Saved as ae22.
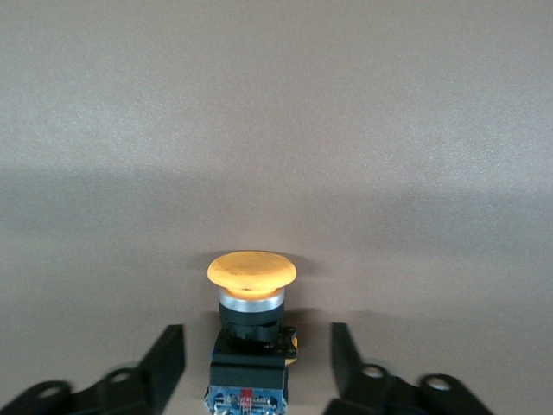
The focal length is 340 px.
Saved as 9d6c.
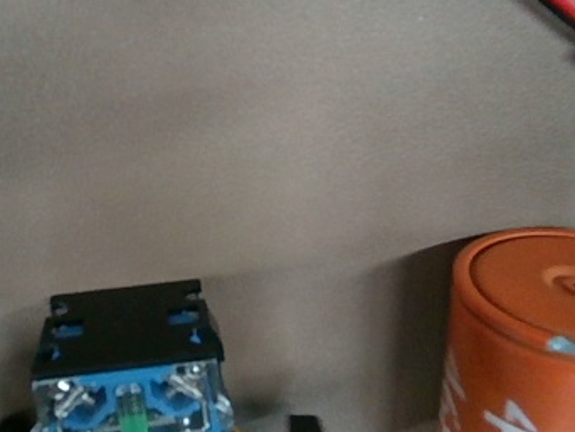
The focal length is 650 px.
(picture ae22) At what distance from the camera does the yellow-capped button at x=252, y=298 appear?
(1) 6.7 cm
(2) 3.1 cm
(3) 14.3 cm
3
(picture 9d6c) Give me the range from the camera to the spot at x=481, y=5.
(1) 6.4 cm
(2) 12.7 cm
2
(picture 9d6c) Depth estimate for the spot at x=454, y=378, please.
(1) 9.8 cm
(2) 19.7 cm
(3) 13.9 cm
3
